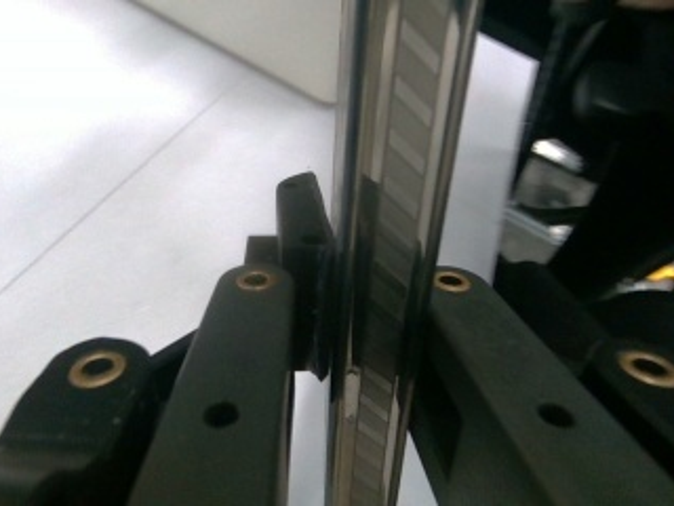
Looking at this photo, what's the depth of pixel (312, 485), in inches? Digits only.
7.0
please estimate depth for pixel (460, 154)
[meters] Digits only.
0.342
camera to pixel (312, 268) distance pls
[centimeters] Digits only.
8.7
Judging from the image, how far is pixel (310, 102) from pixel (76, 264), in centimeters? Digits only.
19.1
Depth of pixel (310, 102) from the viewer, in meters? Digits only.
0.316
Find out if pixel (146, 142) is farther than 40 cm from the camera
Nope
